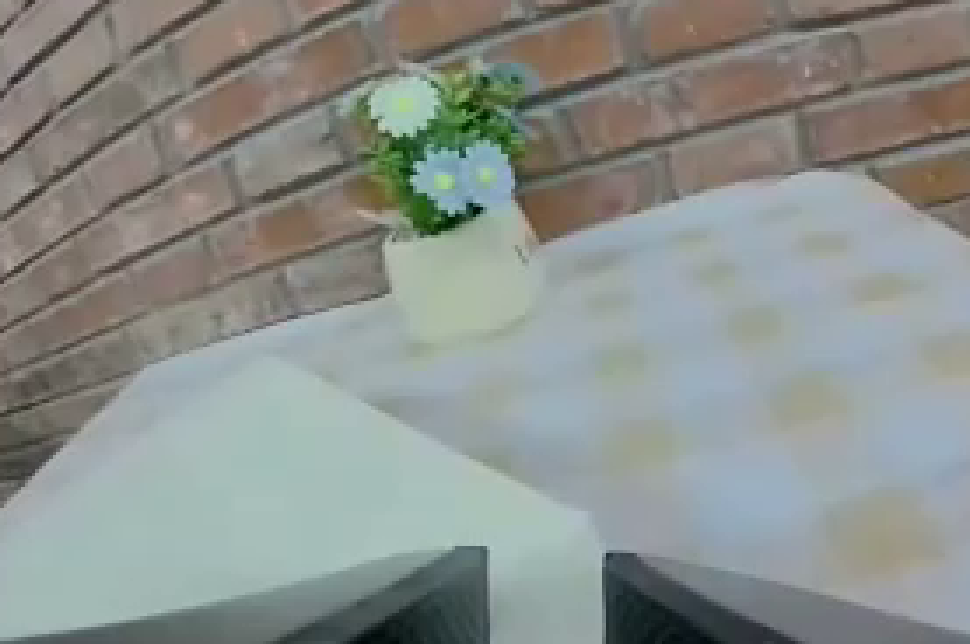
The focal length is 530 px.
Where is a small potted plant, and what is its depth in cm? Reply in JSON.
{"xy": [446, 134], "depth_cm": 30.6}
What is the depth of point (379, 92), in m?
0.265
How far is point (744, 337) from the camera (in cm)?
26.3
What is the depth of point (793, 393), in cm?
21.6
